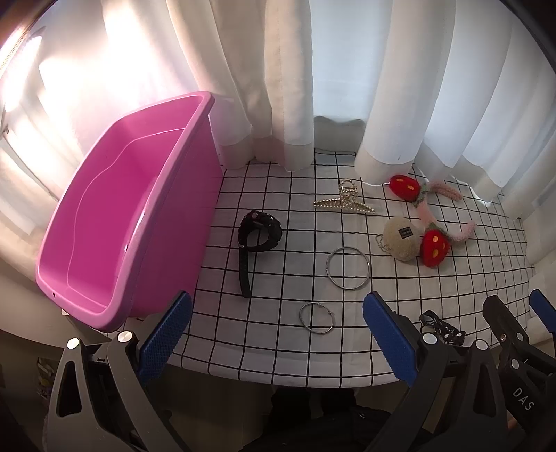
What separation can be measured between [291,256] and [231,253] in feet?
0.324

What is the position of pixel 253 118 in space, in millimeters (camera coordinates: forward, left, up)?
(341, 43, 201)

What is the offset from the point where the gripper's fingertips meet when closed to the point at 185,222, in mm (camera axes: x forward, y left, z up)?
(138, 123, 47)

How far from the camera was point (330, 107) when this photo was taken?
1.148 ft

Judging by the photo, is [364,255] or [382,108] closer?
[382,108]

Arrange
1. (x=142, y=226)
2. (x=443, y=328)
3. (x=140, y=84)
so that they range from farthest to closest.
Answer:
(x=140, y=84) > (x=443, y=328) > (x=142, y=226)

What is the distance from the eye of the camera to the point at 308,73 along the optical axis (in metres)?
0.232

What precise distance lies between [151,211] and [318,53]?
33.1 centimetres

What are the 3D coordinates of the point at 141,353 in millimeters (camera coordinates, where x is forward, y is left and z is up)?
(58, 50, -45)

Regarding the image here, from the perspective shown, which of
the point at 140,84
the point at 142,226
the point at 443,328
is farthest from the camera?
the point at 140,84

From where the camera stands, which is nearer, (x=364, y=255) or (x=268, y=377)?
(x=268, y=377)

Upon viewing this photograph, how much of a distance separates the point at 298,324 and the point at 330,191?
0.801ft

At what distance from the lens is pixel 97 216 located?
0.984ft

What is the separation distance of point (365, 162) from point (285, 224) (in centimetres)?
19.2

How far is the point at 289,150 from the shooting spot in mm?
375

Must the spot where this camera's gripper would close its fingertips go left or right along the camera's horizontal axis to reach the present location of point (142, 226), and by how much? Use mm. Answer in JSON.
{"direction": "left", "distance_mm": 121}

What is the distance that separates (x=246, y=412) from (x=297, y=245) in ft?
2.933

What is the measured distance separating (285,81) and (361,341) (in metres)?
0.396

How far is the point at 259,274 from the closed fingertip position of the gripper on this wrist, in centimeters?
20.7

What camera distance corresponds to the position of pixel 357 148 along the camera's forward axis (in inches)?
16.94

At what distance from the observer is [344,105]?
1.118 feet

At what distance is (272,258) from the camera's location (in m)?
0.343

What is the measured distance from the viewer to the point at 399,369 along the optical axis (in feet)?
0.201

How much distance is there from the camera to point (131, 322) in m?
0.301

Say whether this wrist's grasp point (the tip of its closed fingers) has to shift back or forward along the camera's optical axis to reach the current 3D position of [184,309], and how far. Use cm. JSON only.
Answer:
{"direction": "back", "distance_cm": 3.5}

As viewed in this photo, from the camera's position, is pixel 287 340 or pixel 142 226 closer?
pixel 142 226

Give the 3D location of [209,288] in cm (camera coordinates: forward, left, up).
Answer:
(32.7, 11.0, -9.2)
